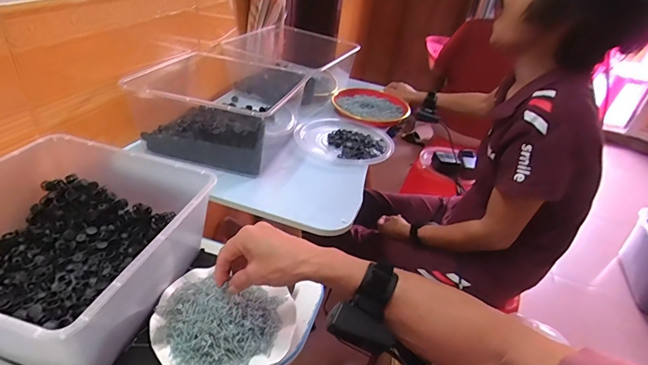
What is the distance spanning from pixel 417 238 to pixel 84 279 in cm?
67.1

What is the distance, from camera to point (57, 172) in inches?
24.86

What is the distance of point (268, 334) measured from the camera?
0.499 metres

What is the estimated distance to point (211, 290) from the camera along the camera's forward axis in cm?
53.1

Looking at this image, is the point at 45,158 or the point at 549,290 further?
the point at 549,290

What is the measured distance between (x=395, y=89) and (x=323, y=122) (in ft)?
1.168

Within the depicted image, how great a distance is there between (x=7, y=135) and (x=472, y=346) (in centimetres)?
68.4

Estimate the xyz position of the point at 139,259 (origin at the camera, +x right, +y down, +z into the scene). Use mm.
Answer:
(-206, 86, 428)

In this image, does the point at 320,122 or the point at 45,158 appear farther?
the point at 320,122

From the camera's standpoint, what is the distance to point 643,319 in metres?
1.561

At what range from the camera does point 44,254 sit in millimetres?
579

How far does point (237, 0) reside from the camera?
1.106m

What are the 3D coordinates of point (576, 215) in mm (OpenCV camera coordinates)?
(486, 63, 738)

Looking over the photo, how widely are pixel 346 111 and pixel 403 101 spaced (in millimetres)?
228

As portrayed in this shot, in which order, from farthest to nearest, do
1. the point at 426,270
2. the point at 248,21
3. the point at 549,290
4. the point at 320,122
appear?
the point at 549,290 → the point at 248,21 → the point at 320,122 → the point at 426,270

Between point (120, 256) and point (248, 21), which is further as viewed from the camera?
point (248, 21)

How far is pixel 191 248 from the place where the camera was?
0.628m

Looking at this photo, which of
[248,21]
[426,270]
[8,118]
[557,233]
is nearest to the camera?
[8,118]

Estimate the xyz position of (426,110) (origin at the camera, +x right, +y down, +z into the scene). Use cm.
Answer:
(33.2, -23.2, 124.6)

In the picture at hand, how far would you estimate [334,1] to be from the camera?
89.68 inches

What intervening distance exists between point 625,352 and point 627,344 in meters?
0.034

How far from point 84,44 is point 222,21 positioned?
493mm

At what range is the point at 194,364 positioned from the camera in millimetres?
461
